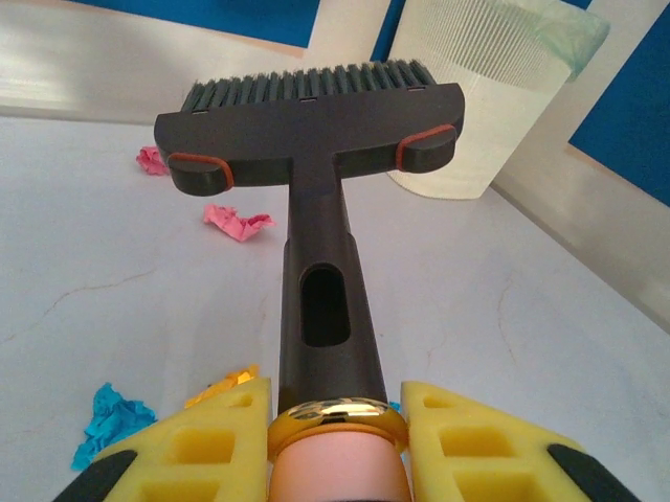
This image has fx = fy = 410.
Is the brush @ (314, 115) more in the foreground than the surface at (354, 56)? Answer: Yes.
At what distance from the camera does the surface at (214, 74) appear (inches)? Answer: ~23.3 in.
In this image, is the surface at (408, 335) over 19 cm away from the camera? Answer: Yes.
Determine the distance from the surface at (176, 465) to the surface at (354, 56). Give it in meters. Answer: ~0.719 m.
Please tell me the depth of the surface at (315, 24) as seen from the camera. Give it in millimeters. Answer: ~617 mm.
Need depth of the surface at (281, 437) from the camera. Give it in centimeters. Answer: ~7.9 cm.
